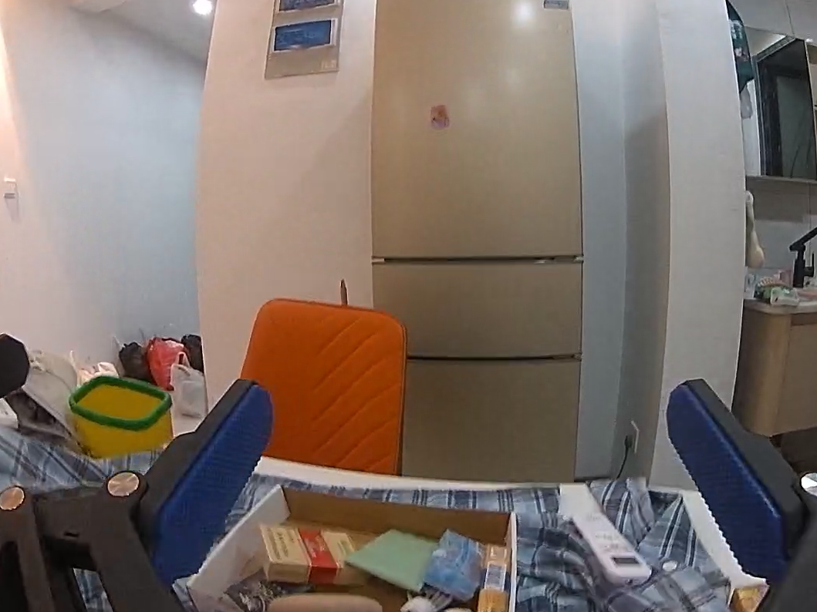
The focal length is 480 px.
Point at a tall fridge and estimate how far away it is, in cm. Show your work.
Location: (478, 227)
Edge pixels: (372, 218), (581, 218)
Apparent size = 581 - 372 = 209 px
Physical size ≈ 51.1 cm
Depth = focal length * physical size / apparent size = 480 * 51.1 / 209 = 117.4 cm
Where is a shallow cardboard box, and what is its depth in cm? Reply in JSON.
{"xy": [281, 506], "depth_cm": 40.2}
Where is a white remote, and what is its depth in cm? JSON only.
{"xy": [616, 554], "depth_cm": 32.9}
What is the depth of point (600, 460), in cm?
166.5
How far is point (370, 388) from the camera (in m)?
0.703
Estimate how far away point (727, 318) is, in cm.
117.3
